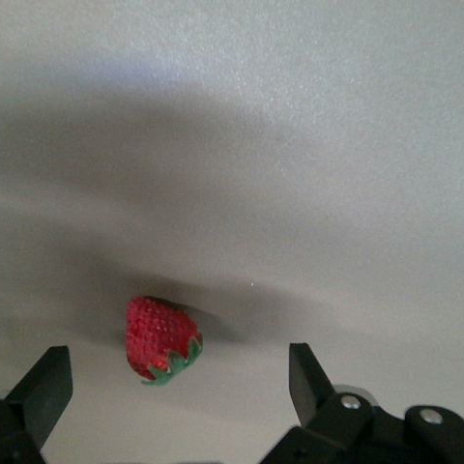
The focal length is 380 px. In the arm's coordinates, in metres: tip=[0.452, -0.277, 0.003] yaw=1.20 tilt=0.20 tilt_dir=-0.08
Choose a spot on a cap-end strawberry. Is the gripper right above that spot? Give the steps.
Cap-end strawberry: pixel (177, 362)
Where the gripper would land: (181, 369)
Error right in the image ≈ -0.001 m
Error up in the image ≈ 0.004 m
Image right, in the arm's axes = (cos(yaw), sin(yaw)) = (cos(1.20), sin(1.20)) = (0.362, 0.932)
Image up, in the arm's axes = (-sin(yaw), cos(yaw)) = (-0.932, 0.362)
Move = error right × image right + error up × image up = -0.001 × (0.362, 0.932) + 0.004 × (-0.932, 0.362) = (-0.004, 0.001) m
Goal = tip + move = (0.452, -0.277) + (-0.004, 0.001) = (0.448, -0.276) m
Distance to move = √((-0.004)² + 0.001²) = 0.004 m
Lined up (within 0.02 m)? 0.004 < 0.02, so yes
